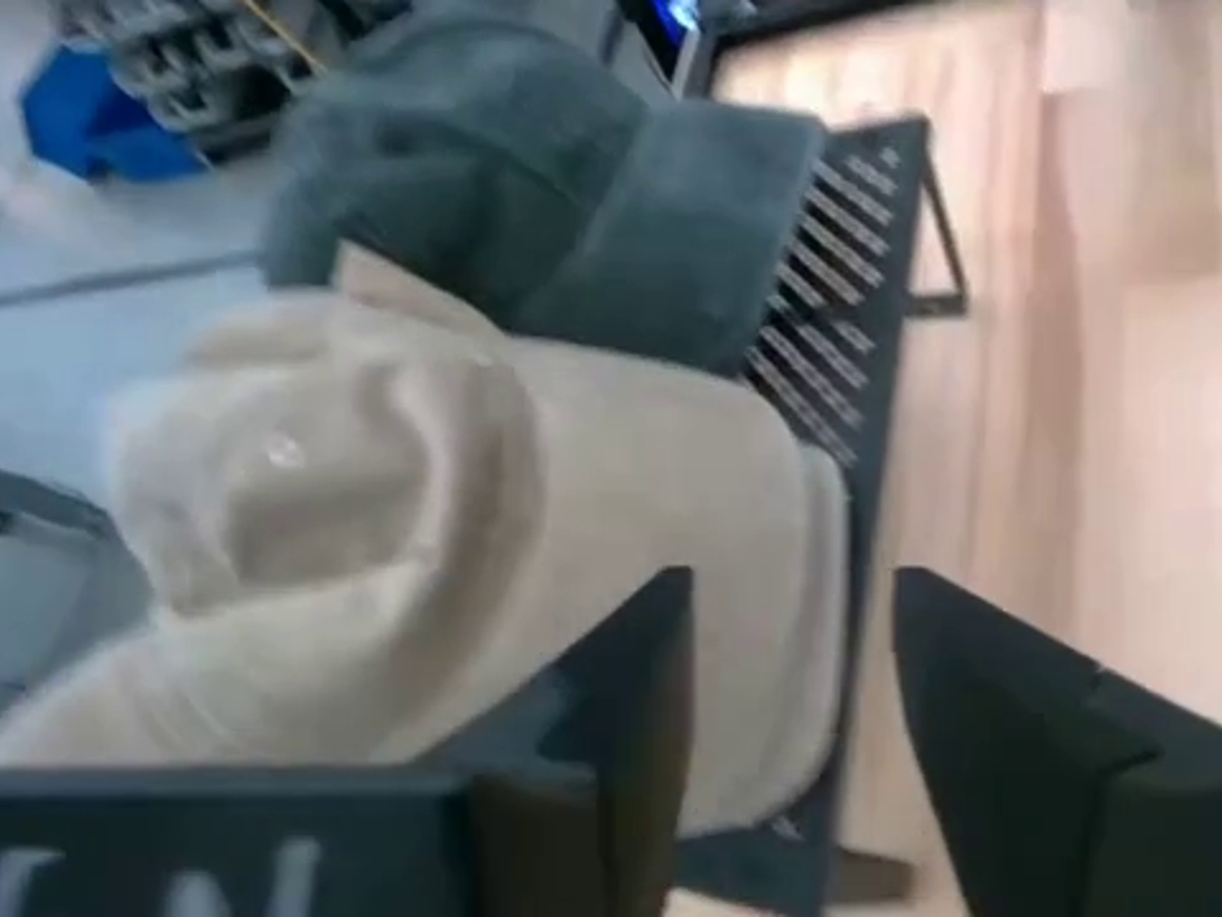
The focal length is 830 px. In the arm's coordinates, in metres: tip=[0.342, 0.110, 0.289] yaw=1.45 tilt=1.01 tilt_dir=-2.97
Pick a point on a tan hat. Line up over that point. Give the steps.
Tan hat: at (413, 548)
Going straight down, the gripper lands at: (1059, 886)
Offset right in the image: about -0.117 m
Offset up in the image: about 0.056 m
Image right, in the arm's axes = (cos(yaw), sin(yaw)) = (cos(1.45), sin(1.45)) = (0.121, 0.993)
Image up, in the arm's axes = (-sin(yaw), cos(yaw)) = (-0.993, 0.121)
Move = offset right * image right + offset up * image up = -0.117 * (0.121, 0.993) + 0.056 * (-0.993, 0.121) = (-0.070, -0.109) m
Target = tip + move = (0.342, 0.110) + (-0.070, -0.109) = (0.272, 0.001) m
Length of the move = sqrt((-0.070)^2 + (-0.109)^2) = 0.130 m
Already lined up (within 0.02 m)? 0.130 >= 0.02, so no
